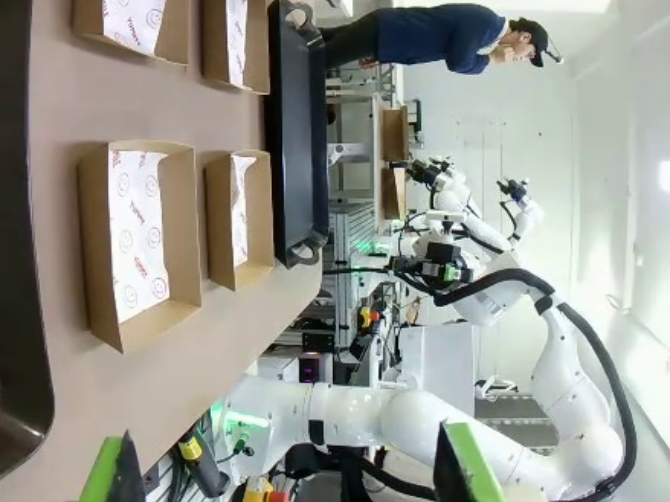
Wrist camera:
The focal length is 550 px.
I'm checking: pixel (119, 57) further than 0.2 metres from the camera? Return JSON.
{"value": true}
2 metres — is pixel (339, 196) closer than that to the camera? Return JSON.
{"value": false}
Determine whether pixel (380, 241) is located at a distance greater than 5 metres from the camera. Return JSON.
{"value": false}
